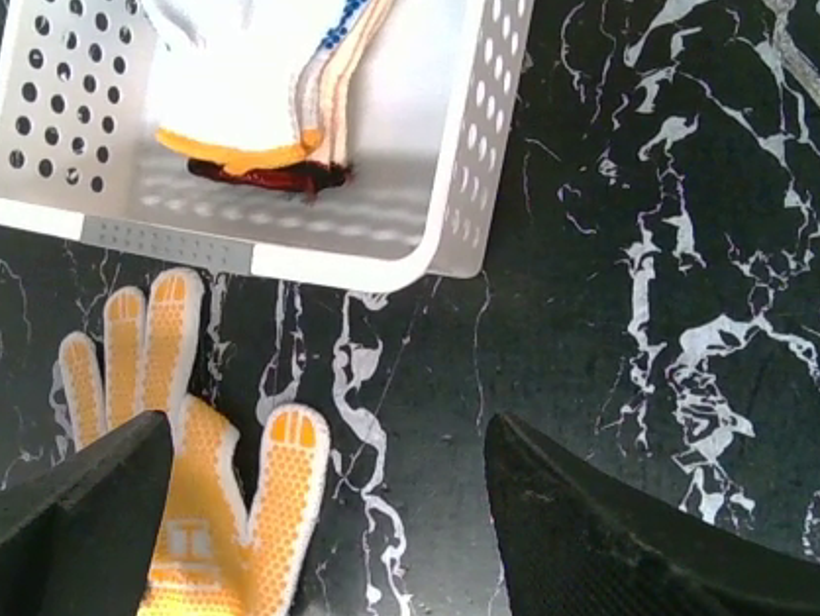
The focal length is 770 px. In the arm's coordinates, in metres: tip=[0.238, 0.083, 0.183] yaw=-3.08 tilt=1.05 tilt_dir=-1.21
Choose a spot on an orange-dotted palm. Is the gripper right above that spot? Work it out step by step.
Orange-dotted palm: pixel (224, 573)
Going straight down, the gripper lands at: (532, 422)
Offset right in the picture ≈ -0.141 m
Offset up in the picture ≈ -0.069 m
Picture right, in the arm's axes = (cos(yaw), sin(yaw)) = (cos(-3.08), sin(-3.08)) = (-0.998, -0.062)
Picture up, in the arm's axes = (-sin(yaw), cos(yaw)) = (0.062, -0.998)
Move = offset right · picture right + offset up · picture up = -0.141 · (-0.998, -0.062) + (-0.069) · (0.062, -0.998) = (0.136, 0.078) m
Target = tip + move = (0.238, 0.083) + (0.136, 0.078) = (0.374, 0.161) m
Distance to move = √(0.136² + 0.078²) = 0.157 m
Lined up (within 0.02 m)? 0.157 ≥ 0.02, so no
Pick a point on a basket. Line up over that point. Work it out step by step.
Basket: pixel (71, 169)
Going straight down, the gripper lands at: (532, 422)
Offset right in the picture ≈ -0.203 m
Offset up in the picture ≈ 0.117 m
Picture right, in the arm's axes = (cos(yaw), sin(yaw)) = (cos(-3.08), sin(-3.08)) = (-0.998, -0.062)
Picture up, in the arm's axes = (-sin(yaw), cos(yaw)) = (0.062, -0.998)
Move = offset right · picture right + offset up · picture up = -0.203 · (-0.998, -0.062) + 0.117 · (0.062, -0.998) = (0.210, -0.104) m
Target = tip + move = (0.238, 0.083) + (0.210, -0.104) = (0.448, -0.021) m
Distance to move = √(0.210² + (-0.104)²) = 0.234 m
Already lined up (within 0.02 m)? 0.234 ≥ 0.02, so no
